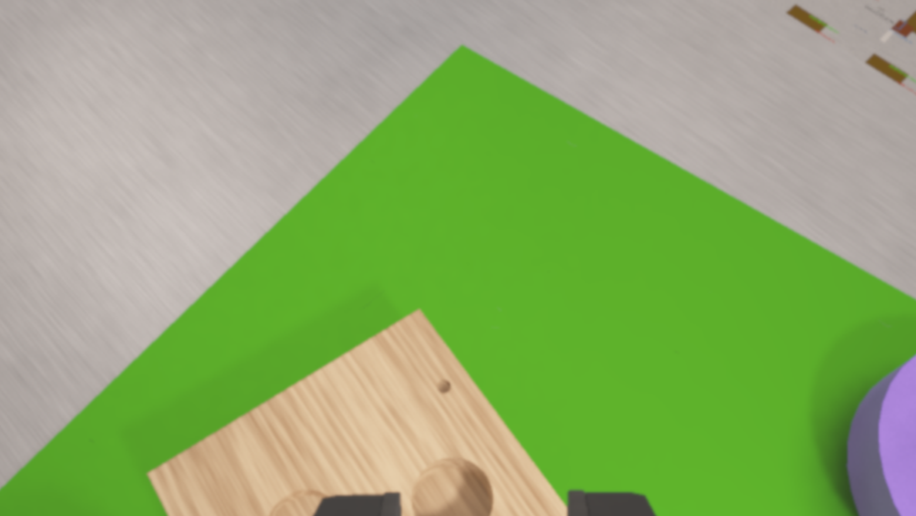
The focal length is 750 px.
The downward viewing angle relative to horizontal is 60°.
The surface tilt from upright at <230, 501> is 90°.
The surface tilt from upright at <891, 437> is 90°.
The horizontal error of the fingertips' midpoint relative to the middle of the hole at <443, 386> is 7 centimetres.
